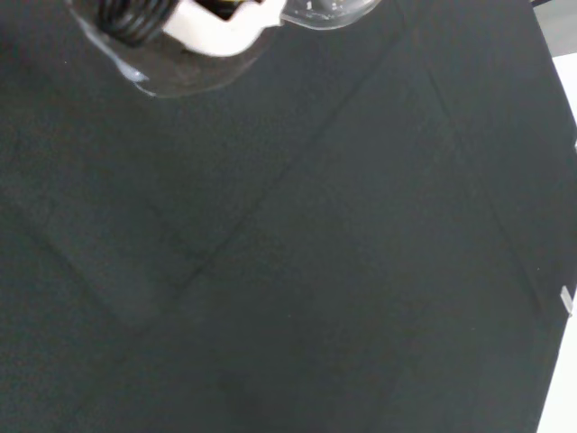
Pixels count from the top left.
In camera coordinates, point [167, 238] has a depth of 13.5 in.
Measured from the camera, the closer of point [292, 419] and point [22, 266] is point [22, 266].
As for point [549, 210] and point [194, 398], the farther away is point [549, 210].
